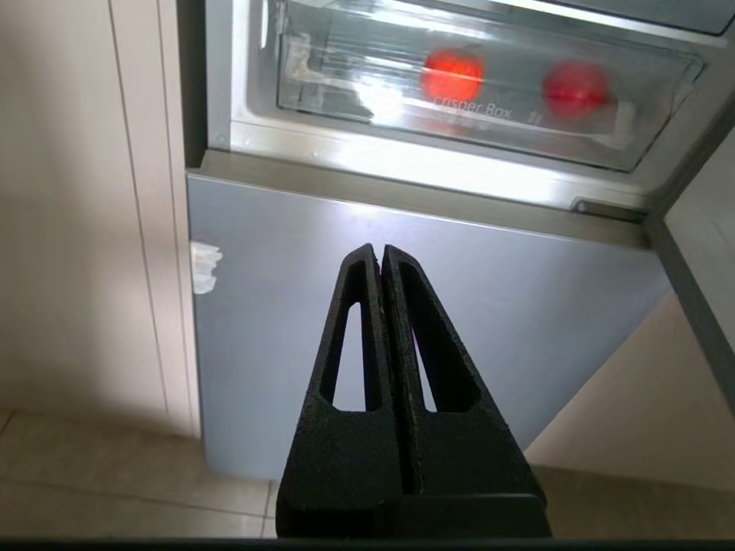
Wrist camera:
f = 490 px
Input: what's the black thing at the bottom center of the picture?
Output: a two-fingered gripper
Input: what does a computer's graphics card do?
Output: it renders the images and video that get shown on the screen.
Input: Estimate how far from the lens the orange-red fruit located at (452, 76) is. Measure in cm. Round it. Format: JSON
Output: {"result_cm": 58}
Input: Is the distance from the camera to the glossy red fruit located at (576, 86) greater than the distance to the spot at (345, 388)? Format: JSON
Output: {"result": false}
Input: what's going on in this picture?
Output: a black gripper is pointed at an open fridge, with two reddish round items in a clear drawer above a closed grey lower door.
